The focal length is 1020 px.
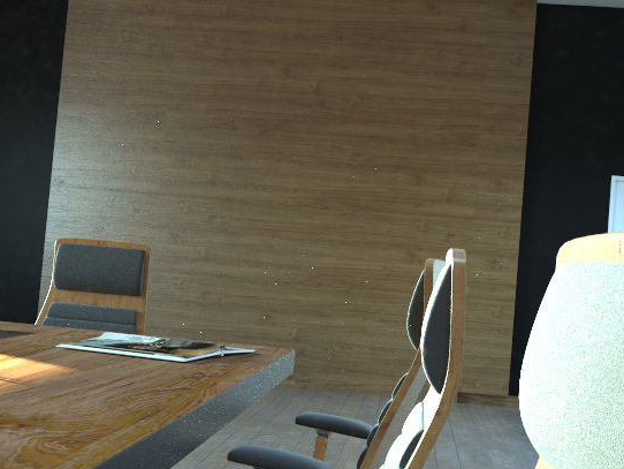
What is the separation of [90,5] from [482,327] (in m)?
4.80

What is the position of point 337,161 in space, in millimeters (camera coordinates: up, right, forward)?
(673, 239, 9442)

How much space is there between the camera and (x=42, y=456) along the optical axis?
1.34 meters

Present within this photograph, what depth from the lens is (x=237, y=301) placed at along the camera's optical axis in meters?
9.48

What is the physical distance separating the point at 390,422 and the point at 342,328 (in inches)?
282

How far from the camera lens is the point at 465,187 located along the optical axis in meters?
9.32

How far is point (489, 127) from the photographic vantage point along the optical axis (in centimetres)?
932

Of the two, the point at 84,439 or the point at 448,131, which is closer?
the point at 84,439

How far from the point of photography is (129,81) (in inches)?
381

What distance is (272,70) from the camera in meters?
9.54

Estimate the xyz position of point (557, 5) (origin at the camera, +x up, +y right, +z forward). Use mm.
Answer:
(2117, 2270, 9407)

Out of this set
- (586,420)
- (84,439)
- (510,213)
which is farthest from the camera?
(510,213)

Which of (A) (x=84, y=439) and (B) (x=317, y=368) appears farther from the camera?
(B) (x=317, y=368)

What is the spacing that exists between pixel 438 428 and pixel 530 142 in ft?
27.1

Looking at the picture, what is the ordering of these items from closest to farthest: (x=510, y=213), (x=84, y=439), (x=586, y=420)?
(x=586, y=420) → (x=84, y=439) → (x=510, y=213)

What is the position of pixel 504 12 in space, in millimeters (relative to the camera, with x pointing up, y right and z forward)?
(2042, 1771, 9351)

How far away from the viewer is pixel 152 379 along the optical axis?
230cm

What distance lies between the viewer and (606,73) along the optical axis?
9.34 meters

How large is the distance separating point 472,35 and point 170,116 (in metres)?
2.92

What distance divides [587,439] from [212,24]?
30.1 feet

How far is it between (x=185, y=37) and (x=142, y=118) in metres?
0.87

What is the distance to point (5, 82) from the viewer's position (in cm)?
990
